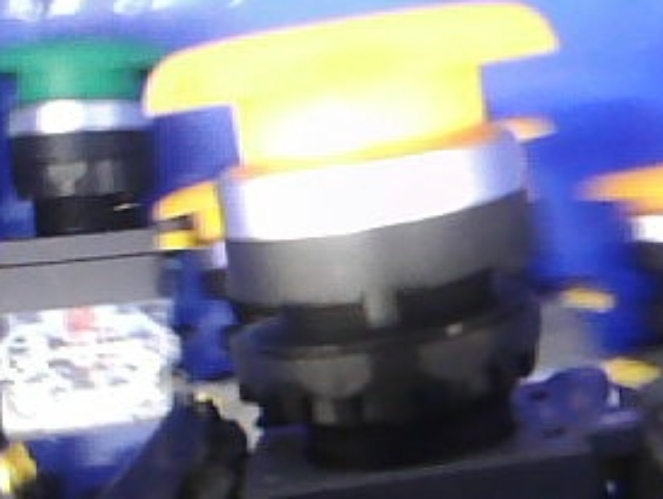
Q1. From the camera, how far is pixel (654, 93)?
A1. 0.26 m

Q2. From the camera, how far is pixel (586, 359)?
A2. 0.24 m

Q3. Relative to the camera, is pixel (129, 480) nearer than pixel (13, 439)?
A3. yep

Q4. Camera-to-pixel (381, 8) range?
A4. 0.27 m

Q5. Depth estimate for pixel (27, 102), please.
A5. 0.24 m

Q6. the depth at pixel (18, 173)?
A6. 0.24 m

